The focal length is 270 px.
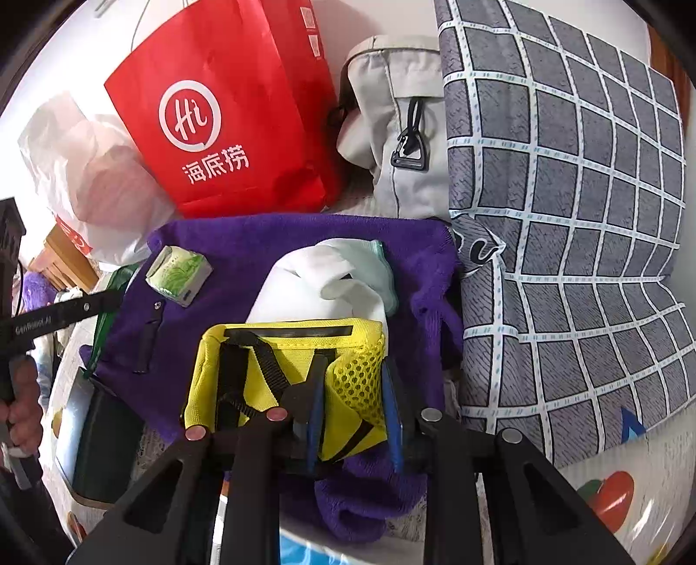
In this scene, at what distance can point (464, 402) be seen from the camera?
0.123 meters

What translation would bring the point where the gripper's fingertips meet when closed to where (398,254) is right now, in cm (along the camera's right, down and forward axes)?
(3.2, -6.7, 6.6)

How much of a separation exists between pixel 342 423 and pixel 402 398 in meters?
0.032

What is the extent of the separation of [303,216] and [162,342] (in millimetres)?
190

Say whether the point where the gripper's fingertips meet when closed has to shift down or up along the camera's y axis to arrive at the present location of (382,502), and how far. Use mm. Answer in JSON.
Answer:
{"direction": "down", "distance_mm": 52}

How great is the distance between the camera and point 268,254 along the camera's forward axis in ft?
0.798

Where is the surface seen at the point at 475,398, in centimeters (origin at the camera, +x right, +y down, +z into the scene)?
(6.2, 5.2, 11.9)

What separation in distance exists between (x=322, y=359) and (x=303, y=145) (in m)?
0.197

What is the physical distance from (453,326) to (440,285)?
0.086 feet

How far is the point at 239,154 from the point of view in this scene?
222 millimetres

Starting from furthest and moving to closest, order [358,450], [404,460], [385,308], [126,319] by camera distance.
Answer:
1. [126,319]
2. [385,308]
3. [358,450]
4. [404,460]

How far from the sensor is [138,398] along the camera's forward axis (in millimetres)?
163

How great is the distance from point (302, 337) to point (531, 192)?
0.156 m

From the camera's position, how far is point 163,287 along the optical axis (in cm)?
22.6

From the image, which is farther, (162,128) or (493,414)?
(162,128)

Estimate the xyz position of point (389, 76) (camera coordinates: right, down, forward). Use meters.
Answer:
(0.028, -0.177, 0.161)

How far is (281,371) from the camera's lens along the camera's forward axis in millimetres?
121

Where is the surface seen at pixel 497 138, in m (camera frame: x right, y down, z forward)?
(0.080, -0.088, 0.115)

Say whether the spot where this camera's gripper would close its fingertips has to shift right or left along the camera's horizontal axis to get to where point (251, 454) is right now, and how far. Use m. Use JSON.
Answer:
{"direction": "left", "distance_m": 0.028}

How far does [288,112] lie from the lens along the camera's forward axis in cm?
18.7

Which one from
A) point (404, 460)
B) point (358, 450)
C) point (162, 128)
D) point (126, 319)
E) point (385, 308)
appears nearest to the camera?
point (404, 460)

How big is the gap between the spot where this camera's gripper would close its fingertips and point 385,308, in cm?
4.4

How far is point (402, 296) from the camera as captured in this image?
0.574 feet

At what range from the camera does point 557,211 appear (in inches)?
5.10

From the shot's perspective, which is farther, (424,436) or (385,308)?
(385,308)

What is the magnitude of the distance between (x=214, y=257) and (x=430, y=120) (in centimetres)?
25.0

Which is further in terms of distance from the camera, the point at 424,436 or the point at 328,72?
the point at 328,72
